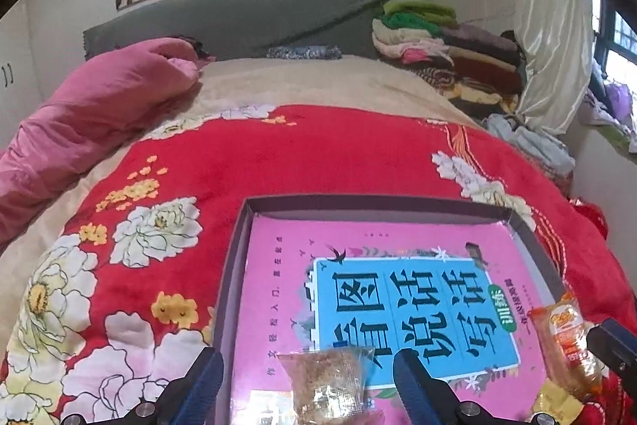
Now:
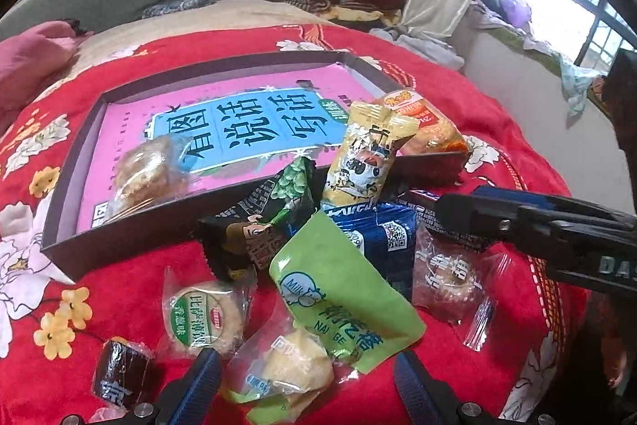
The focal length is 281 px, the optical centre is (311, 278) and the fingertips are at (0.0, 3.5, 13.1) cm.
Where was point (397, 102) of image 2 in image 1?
[561, 322]
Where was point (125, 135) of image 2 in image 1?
[280, 281]
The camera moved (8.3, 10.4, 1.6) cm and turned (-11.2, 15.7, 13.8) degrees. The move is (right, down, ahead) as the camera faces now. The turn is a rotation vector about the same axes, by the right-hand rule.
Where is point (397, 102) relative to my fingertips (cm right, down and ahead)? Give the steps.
Same point in image 1: (561, 322)
Lens distortion: too large to triangulate
Depth ≈ 19.6 cm
Right of the camera ≈ 7.3 cm
Down from the camera ≈ -14.9 cm
Offset = (right, down, depth) − fingertips = (7.3, -14.9, 19.6) − (0.0, 3.5, 13.1) = (7.3, -18.4, 6.5) cm
Would the fingertips close on that exact spot? no
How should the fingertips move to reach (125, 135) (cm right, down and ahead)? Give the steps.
Same point in image 1: (280, 281)
Lens distortion: too large to triangulate
Depth ≈ 19.1 cm
Right of the camera ≈ -17.0 cm
Down from the camera ≈ -13.1 cm
Offset = (right, down, depth) − fingertips = (-17.0, -13.1, 19.1) − (0.0, 3.5, 13.1) = (-17.0, -16.6, 6.0) cm
Would the fingertips close on that exact spot? no
